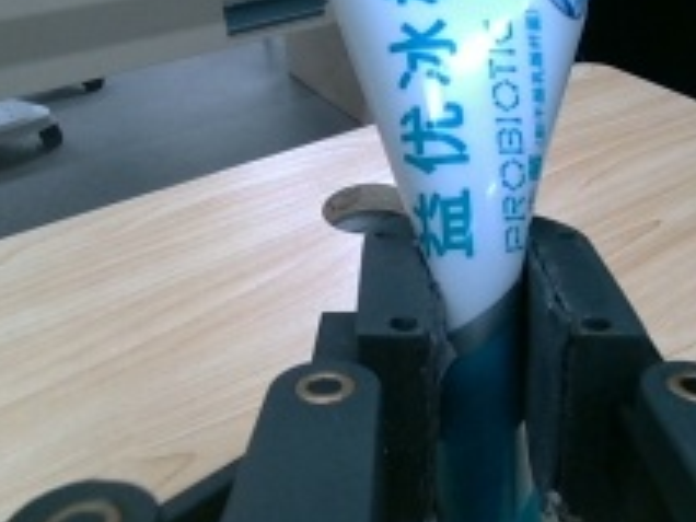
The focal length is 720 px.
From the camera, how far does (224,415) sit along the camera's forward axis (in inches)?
10.64

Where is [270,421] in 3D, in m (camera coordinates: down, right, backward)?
(0.015, -0.007, -0.068)

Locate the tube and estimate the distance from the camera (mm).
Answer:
(457, 90), 83 mm

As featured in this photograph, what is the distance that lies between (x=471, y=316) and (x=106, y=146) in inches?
71.42

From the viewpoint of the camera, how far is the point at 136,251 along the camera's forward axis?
362 mm

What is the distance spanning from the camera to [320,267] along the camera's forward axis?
1.111 ft

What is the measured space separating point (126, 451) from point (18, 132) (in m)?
1.66

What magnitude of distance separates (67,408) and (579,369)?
0.25 m

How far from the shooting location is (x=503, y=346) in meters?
0.09

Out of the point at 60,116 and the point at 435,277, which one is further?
the point at 60,116

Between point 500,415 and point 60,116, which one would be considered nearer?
point 500,415

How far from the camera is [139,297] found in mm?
331

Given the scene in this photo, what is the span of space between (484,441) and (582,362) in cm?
2.1

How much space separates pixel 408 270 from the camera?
0.09 metres

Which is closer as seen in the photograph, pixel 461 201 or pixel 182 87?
pixel 461 201

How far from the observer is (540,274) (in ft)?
0.29

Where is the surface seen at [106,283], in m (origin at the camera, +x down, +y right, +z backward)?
(0.010, -0.112, -0.342)

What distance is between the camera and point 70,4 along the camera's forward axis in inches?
47.86
